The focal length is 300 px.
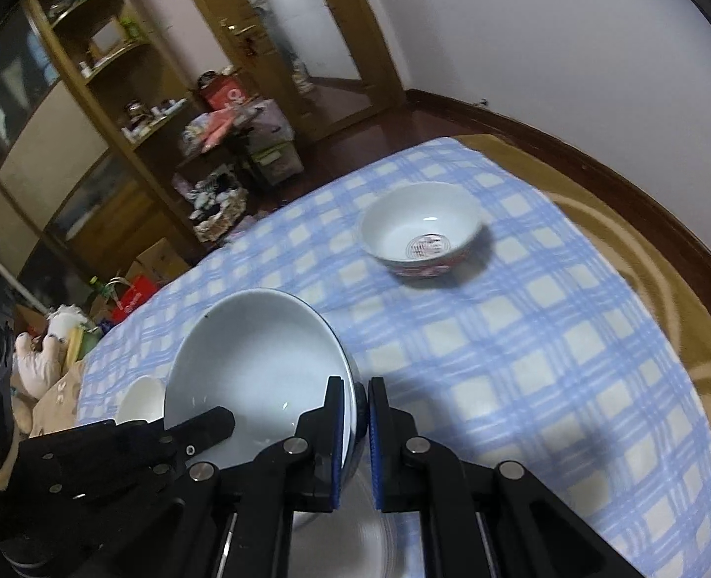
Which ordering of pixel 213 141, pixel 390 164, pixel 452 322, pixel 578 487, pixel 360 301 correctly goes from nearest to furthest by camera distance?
1. pixel 578 487
2. pixel 452 322
3. pixel 360 301
4. pixel 390 164
5. pixel 213 141

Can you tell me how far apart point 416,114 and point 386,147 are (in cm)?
47.7

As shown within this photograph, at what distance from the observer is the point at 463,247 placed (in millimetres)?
231

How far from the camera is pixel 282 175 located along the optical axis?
1560 mm

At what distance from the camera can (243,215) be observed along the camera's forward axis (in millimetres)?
1304

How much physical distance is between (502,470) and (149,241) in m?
1.688

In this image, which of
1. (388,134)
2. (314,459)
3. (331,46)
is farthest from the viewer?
(331,46)

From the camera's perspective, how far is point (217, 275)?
17.28 inches

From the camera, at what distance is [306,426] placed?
0.087 meters

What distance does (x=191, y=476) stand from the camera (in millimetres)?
59

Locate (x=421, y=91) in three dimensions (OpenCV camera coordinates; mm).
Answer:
(431, -1311, 1673)

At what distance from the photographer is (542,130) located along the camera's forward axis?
981 millimetres

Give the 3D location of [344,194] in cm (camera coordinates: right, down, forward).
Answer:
(-1.5, -13.5, 42.1)

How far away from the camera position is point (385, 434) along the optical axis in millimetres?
84

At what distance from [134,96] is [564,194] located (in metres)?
1.708

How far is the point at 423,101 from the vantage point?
1.736 metres

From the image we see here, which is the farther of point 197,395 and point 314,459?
point 197,395

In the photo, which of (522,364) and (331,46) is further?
(331,46)

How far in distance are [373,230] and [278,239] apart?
181 millimetres

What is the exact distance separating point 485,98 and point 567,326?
1469mm

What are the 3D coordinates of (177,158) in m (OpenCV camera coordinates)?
(-0.895, -0.674, 1.254)

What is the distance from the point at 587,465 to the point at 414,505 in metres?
0.170

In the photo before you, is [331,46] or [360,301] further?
[331,46]
